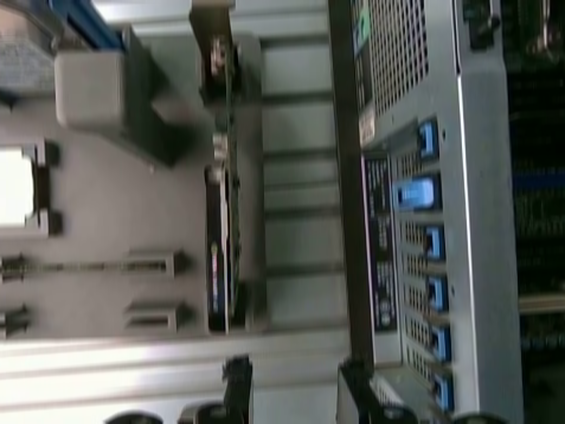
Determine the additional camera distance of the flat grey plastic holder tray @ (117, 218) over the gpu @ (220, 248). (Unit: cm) 6.9 cm
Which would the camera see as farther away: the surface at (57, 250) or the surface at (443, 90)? the surface at (57, 250)
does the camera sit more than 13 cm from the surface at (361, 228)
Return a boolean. true
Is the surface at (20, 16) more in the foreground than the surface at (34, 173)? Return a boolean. true
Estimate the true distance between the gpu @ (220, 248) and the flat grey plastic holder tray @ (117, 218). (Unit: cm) 10.8 cm
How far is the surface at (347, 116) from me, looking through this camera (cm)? 31.6 cm
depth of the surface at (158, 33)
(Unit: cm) 32.7 cm
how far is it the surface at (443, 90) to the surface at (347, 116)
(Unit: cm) 14.2 cm
